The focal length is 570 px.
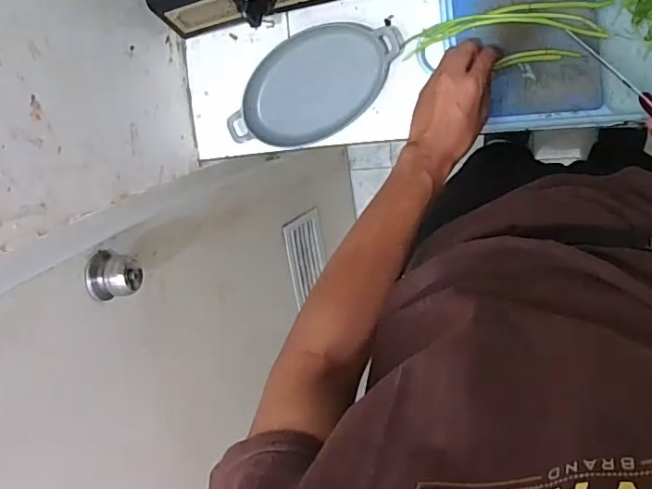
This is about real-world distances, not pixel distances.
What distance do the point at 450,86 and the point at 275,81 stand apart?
275 mm

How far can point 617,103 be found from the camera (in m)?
0.589

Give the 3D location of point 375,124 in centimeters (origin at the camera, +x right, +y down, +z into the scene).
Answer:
(7.7, -19.3, 91.5)

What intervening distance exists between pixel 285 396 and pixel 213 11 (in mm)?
504

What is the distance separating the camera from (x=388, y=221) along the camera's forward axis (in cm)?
51.2

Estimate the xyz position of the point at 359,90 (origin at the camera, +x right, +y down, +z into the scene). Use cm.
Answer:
(3.7, -19.2, 69.9)

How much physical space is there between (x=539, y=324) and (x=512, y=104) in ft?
1.243

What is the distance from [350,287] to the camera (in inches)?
18.56

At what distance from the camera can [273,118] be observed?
0.753m

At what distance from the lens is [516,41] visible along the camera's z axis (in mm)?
594

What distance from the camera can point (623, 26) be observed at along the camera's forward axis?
56.3cm

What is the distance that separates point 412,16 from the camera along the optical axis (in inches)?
26.02

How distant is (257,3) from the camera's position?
638 millimetres

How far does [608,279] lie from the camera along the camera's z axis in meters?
0.345

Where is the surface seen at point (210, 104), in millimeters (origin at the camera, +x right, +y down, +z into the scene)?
(-176, -197, 807)

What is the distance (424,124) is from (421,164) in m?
0.049
